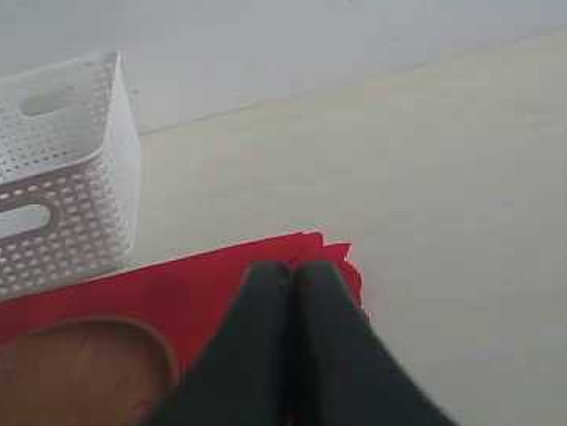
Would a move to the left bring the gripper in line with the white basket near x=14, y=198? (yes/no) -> Yes
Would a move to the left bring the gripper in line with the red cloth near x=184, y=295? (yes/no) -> Yes
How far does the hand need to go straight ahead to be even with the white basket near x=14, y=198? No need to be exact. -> About 33 cm
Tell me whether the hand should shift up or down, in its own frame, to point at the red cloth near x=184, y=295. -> Down
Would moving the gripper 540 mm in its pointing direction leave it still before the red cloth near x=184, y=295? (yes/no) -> No
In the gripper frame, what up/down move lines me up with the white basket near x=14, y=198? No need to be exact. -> Down by 15 cm
